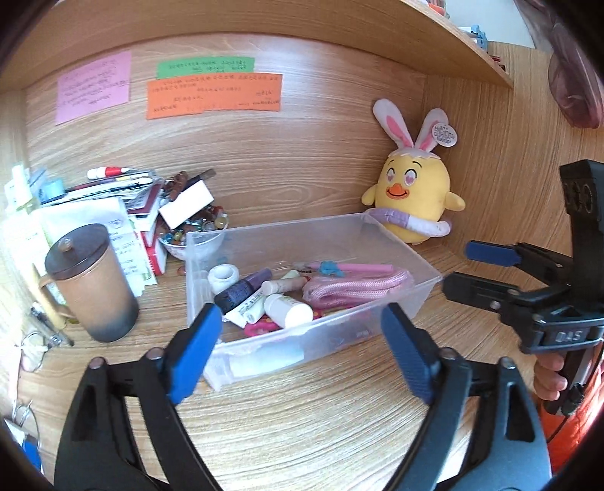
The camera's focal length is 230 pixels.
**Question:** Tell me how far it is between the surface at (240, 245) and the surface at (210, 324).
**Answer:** 20.7 centimetres

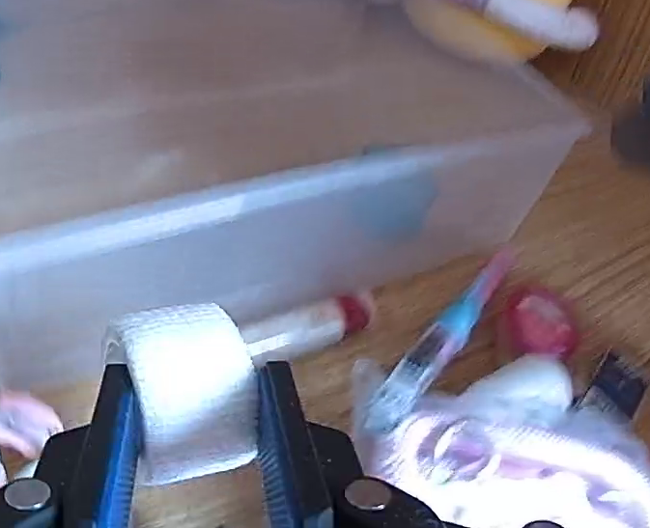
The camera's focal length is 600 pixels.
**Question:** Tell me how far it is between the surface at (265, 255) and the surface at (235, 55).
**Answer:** 17.4 centimetres

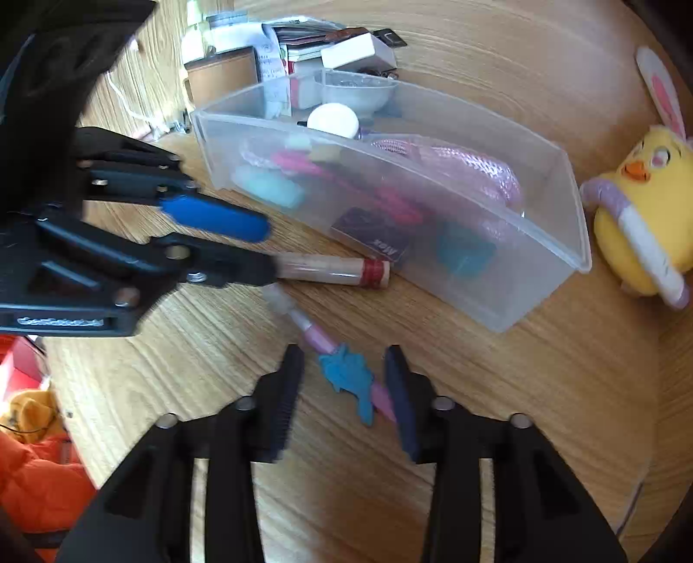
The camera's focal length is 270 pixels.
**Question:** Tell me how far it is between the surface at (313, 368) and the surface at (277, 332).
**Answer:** 2.7 centimetres

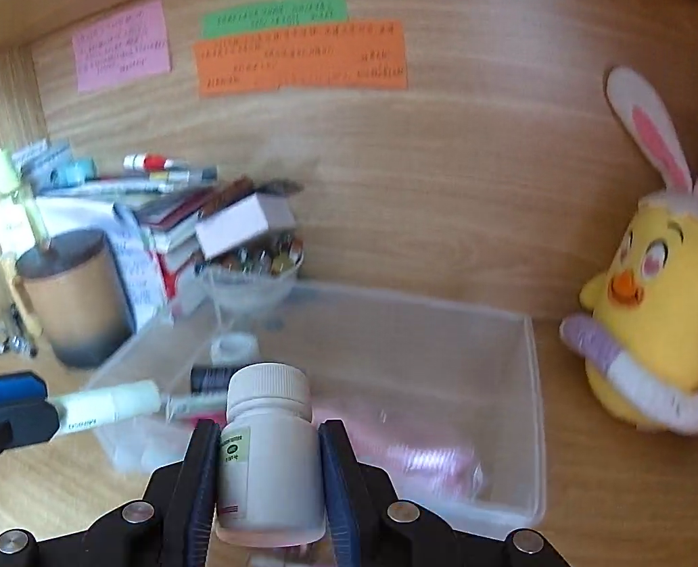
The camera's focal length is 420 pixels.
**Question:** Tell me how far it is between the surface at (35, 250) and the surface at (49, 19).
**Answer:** 27.0 centimetres

